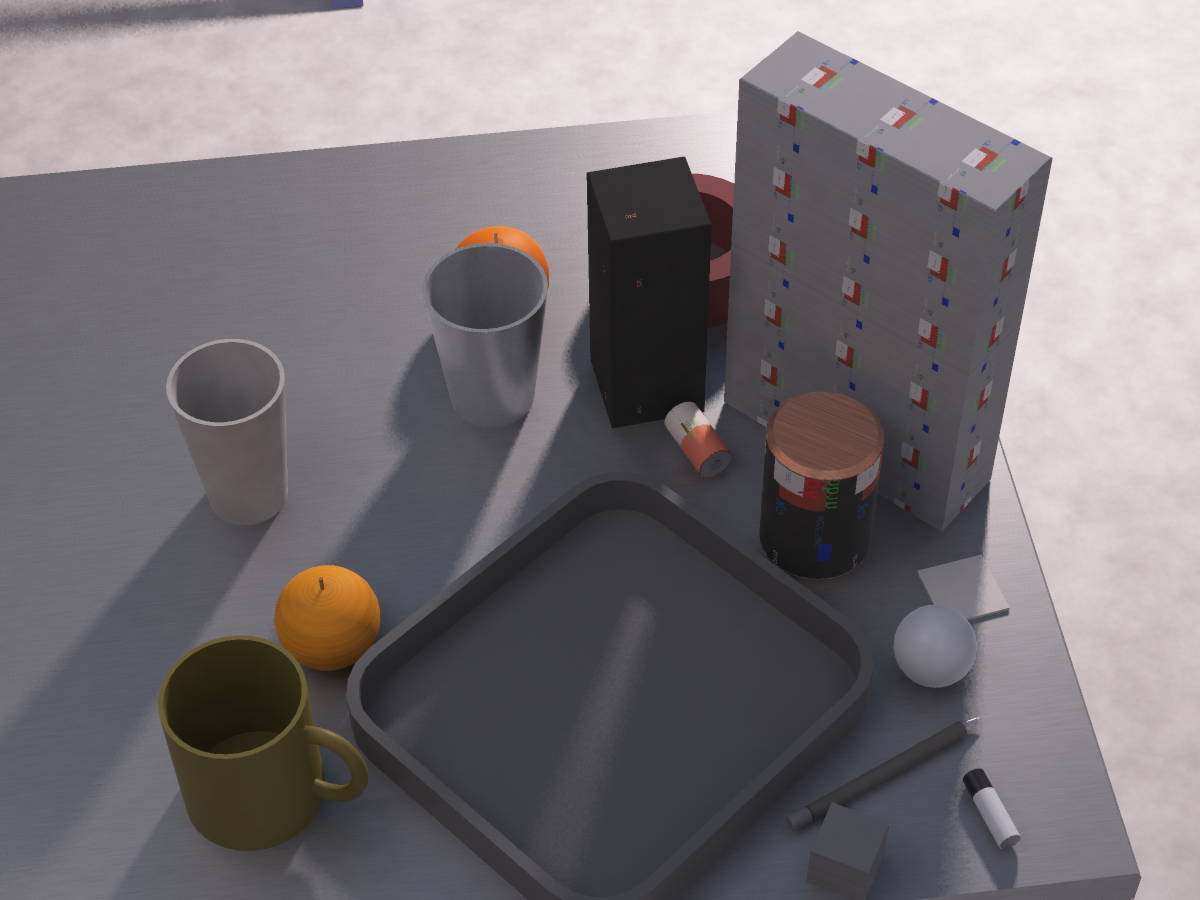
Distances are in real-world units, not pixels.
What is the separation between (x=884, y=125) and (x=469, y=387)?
0.360 metres

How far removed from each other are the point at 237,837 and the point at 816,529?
40.8cm

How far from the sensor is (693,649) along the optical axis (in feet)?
4.647

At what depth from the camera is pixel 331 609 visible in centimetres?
137.1

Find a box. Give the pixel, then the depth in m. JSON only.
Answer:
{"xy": [880, 264], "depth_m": 1.354}

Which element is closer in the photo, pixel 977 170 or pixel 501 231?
pixel 977 170

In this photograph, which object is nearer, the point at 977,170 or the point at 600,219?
the point at 977,170

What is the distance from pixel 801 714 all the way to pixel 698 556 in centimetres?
13.9

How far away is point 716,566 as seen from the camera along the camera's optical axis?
1.460 m

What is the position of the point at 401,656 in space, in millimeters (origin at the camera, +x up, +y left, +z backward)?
(-131, 126, -1402)

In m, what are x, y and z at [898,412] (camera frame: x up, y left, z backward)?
(0.024, -0.193, -1.432)

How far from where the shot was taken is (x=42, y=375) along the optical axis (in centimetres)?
158.2

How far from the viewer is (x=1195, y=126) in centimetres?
295.2

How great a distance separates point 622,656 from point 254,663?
239mm

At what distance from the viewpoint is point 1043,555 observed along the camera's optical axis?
2.484m

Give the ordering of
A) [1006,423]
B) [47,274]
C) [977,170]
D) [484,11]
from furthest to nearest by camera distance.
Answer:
1. [484,11]
2. [1006,423]
3. [47,274]
4. [977,170]

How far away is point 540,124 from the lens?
2.968 m

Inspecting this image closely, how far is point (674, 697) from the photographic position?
1.392 m
